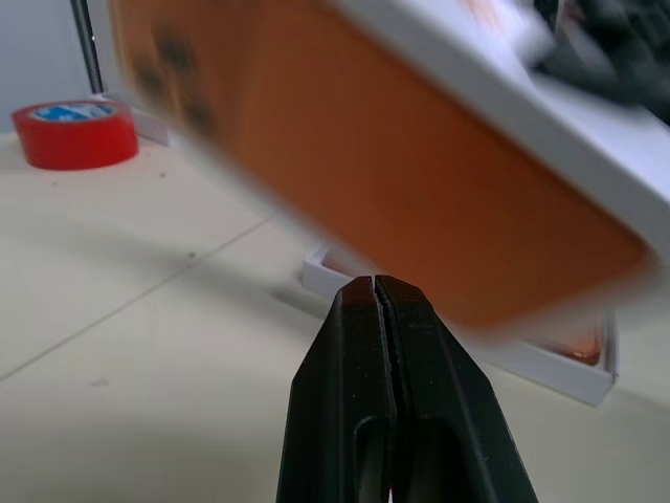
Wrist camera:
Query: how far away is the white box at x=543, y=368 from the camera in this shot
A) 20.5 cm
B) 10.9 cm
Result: A
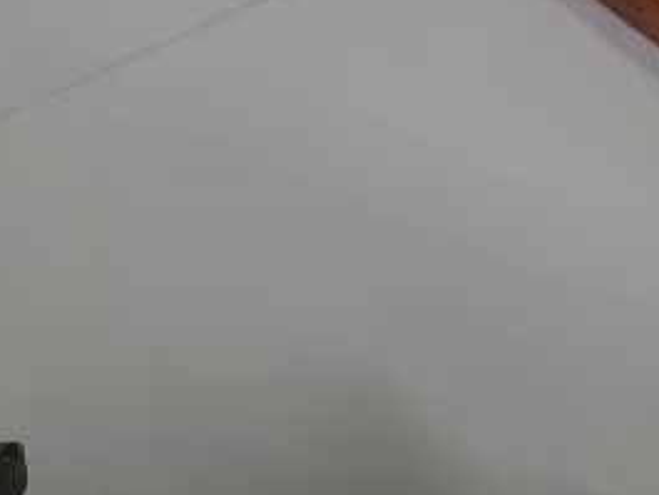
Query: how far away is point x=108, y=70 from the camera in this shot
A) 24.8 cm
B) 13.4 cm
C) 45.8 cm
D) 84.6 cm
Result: A
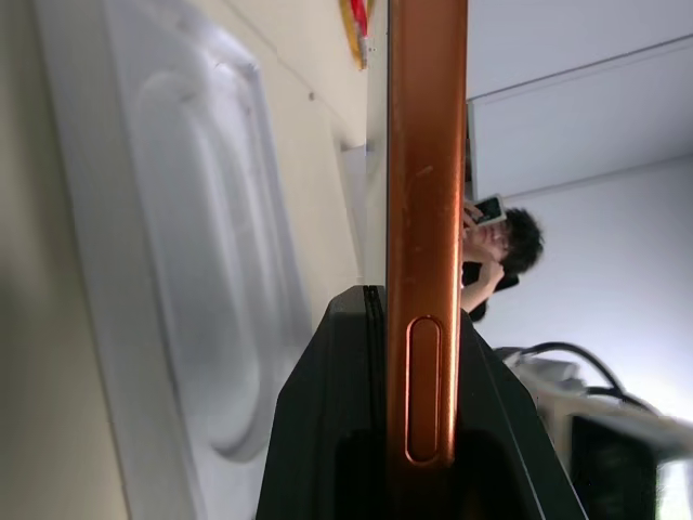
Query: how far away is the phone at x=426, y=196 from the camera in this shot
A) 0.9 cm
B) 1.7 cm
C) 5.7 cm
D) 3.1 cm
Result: C
